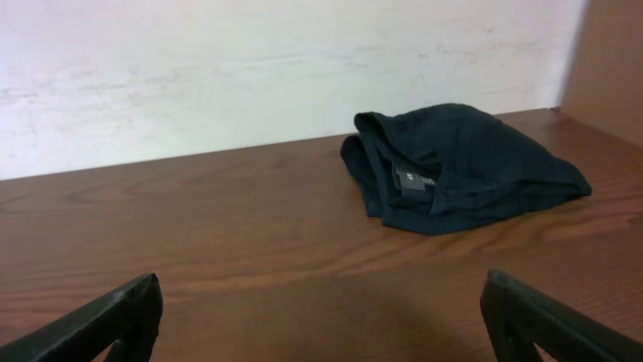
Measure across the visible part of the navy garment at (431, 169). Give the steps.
Physical span ≈ 24.2 cm
Opposite edges: (354, 178), (554, 156)
Span in the image = √((554 - 354)² + (178 - 156)²) = 201 px
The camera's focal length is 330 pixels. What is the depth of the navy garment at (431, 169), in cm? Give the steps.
Depth = focal length × physical span / span in the image = 330 × 24.2 / 201 = 39.7 cm
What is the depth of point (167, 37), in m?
0.513
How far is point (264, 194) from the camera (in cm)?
46.9
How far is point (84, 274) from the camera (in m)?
0.360
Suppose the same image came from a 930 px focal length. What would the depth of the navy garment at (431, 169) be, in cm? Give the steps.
Depth = focal length × physical span / span in the image = 930 × 24.2 / 201 = 112.0 cm
